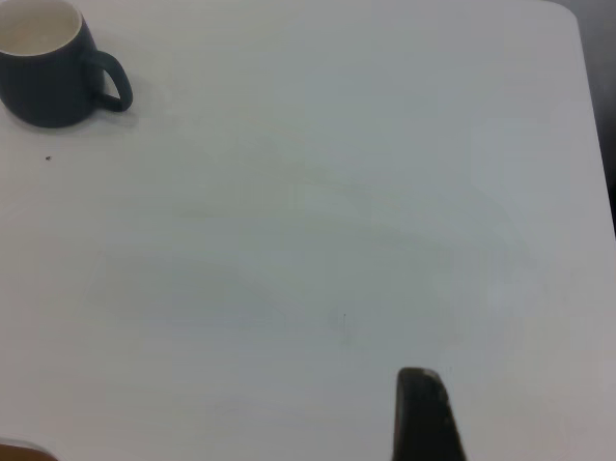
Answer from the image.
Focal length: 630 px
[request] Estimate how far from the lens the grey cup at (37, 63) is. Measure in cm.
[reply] 51.6 centimeters
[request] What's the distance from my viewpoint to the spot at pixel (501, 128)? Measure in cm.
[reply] 63.2 centimeters
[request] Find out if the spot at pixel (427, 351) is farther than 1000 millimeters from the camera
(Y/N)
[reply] N
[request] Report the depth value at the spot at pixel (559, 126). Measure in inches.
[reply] 25.2 inches
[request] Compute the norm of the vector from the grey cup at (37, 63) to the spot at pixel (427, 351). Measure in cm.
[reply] 39.1 centimeters
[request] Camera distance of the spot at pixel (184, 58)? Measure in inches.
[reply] 25.3 inches
